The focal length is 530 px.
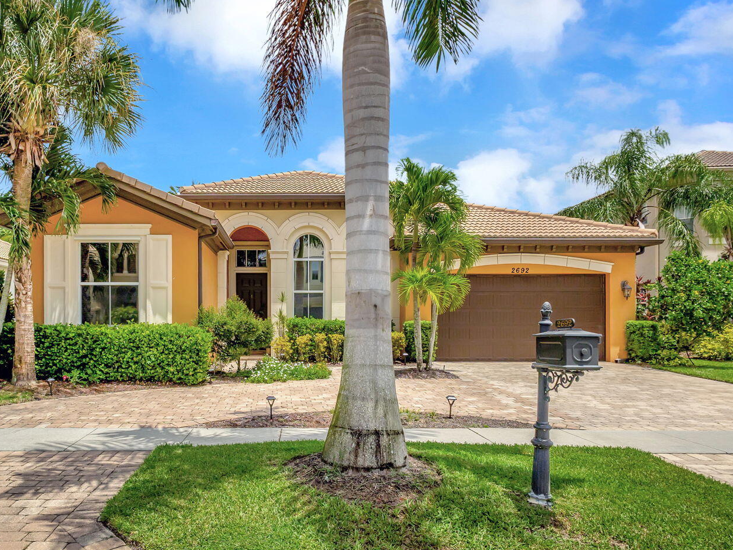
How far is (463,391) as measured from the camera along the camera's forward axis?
434 inches

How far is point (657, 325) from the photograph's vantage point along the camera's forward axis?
16.7 metres

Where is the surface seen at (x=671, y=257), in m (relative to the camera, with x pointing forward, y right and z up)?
(16.77, 8.51, 0.38)

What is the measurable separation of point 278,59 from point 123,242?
24.9ft

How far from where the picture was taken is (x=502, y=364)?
15999 millimetres

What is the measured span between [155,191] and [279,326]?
19.0ft

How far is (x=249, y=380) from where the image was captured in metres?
11.5

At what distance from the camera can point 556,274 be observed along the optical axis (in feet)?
56.8

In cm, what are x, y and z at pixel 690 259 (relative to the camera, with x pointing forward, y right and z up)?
(1663, 894, 32)

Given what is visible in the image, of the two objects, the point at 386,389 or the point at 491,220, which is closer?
the point at 386,389

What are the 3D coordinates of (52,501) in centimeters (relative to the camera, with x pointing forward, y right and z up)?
(402, -270, -194)

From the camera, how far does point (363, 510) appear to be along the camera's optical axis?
385cm

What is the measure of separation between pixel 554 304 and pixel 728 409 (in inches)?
295

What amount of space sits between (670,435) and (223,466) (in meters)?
6.06

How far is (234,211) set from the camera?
53.8ft

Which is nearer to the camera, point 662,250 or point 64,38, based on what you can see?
point 64,38

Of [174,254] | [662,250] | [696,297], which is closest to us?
[174,254]

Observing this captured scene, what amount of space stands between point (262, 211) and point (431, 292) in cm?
673

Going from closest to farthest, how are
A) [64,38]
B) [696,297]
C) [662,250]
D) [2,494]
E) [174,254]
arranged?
[2,494] < [64,38] < [174,254] < [696,297] < [662,250]

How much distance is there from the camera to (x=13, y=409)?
7742mm

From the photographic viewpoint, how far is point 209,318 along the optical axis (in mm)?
12141

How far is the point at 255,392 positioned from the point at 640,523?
721 centimetres
